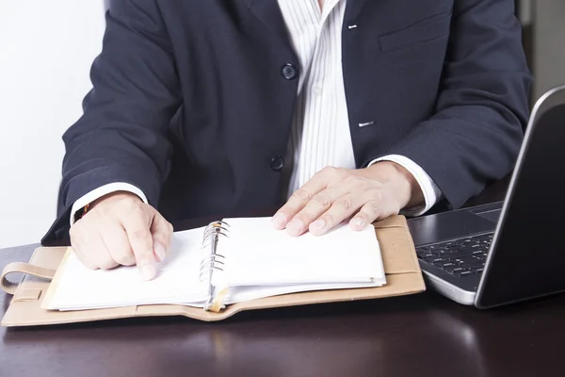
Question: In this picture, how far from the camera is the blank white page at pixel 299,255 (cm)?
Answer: 106.9 centimetres.

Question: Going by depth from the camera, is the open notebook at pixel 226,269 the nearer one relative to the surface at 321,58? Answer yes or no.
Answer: yes

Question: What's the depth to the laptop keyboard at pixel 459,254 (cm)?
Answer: Around 108.5 centimetres.

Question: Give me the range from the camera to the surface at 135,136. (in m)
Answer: About 1.359 metres.

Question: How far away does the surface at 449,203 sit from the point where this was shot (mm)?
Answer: The depth is 1303 millimetres.

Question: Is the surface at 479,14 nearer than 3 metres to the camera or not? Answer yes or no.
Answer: yes

